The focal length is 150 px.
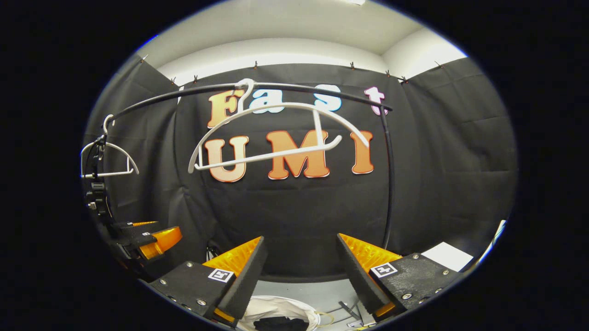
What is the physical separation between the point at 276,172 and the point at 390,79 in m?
1.489

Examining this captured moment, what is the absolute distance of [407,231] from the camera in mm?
923

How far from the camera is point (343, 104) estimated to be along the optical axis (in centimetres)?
94.9

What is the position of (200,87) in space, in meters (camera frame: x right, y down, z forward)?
(-0.214, -0.208, 0.230)

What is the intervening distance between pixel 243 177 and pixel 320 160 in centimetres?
52.6

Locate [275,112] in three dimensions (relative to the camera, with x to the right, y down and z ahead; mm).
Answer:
(-139, -449, 954)

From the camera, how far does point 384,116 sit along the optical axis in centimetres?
38.9

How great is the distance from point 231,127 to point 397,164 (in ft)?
4.186

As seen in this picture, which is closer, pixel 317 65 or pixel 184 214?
pixel 184 214

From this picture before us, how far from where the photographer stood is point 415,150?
0.952 meters

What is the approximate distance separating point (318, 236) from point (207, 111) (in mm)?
1297

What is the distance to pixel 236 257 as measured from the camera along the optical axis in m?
0.101

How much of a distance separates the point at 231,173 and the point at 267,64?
111.9cm

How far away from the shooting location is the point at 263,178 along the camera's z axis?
0.940 metres

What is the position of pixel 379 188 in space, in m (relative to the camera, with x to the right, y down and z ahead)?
(0.601, 0.156, 0.927)

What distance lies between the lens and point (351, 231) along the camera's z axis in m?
0.885

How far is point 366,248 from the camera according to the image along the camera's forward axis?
0.103 meters

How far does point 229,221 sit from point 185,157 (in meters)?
0.634

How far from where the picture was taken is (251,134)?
0.946 meters
